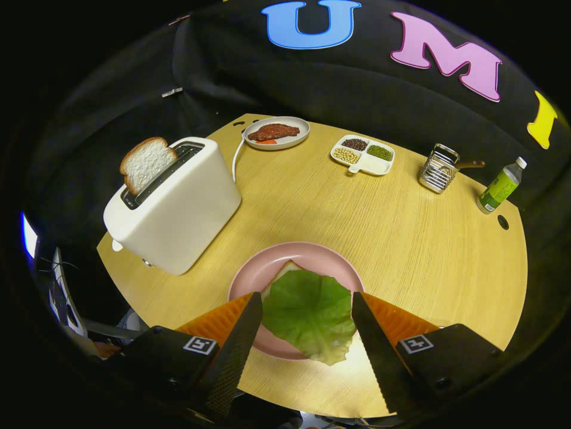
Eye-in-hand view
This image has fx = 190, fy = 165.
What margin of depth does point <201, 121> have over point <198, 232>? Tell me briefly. Roughly 54.0 cm farther from the camera.
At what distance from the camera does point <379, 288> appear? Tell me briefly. It's about 26.7 cm away.
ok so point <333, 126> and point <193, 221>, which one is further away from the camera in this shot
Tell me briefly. Point <333, 126> is further.
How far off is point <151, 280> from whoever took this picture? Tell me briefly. Point <151, 280> sits about 31.3 cm away.
